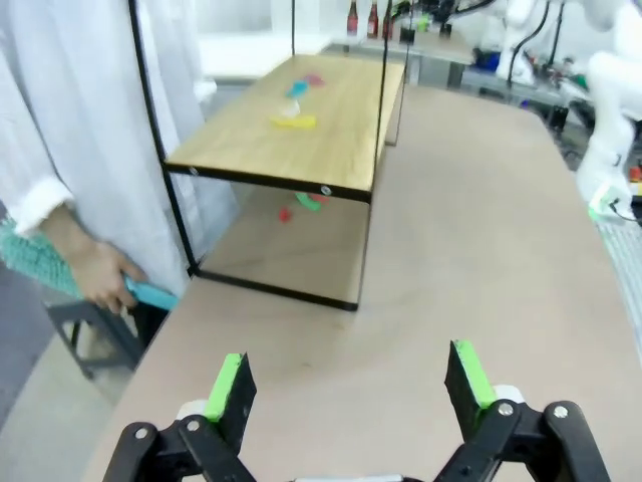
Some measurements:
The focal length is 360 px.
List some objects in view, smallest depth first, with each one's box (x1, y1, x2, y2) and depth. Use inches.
- blue toy: [286, 80, 309, 98], 17.6 in
- pink toy: [303, 74, 325, 86], 18.7 in
- red toy: [279, 207, 293, 224], 20.6 in
- green toy: [295, 193, 322, 212], 21.0 in
- gray stool: [43, 292, 143, 380], 36.6 in
- brown glass bottle: [367, 0, 379, 39], 68.0 in
- brown glass bottle: [347, 0, 358, 35], 68.7 in

